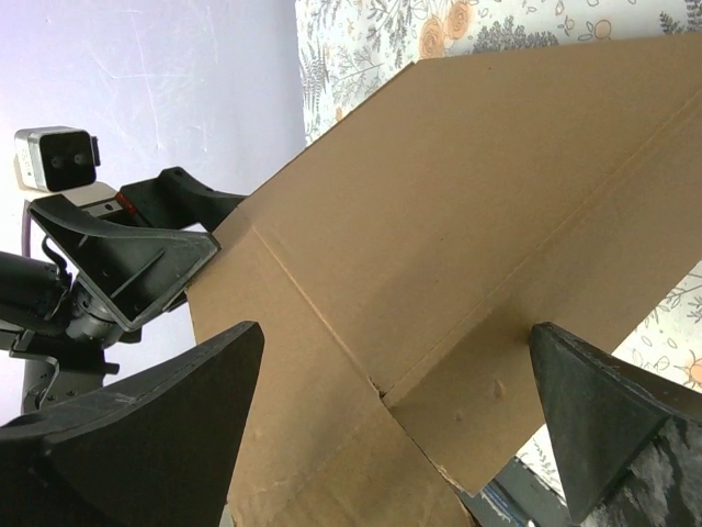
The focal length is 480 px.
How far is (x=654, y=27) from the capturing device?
0.736 feet

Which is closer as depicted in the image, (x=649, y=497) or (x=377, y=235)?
(x=649, y=497)

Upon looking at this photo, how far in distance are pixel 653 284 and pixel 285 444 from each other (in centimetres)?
14.1

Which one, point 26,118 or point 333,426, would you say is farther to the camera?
point 26,118

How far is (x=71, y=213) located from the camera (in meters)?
0.321

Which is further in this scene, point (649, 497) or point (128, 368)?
point (128, 368)

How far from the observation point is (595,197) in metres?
0.143

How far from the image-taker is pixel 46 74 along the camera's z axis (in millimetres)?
664

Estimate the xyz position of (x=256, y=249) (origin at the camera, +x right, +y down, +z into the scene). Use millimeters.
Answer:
(-53, -8, 276)

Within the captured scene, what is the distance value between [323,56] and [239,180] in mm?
260

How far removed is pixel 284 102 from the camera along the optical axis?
79.3 centimetres

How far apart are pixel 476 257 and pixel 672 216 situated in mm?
74

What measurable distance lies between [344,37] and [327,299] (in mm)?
467

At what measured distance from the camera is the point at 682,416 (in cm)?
6.7

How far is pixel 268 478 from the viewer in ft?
0.472

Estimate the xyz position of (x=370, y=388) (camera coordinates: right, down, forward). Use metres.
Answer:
(0.006, 0.037, 0.141)

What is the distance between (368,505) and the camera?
131mm
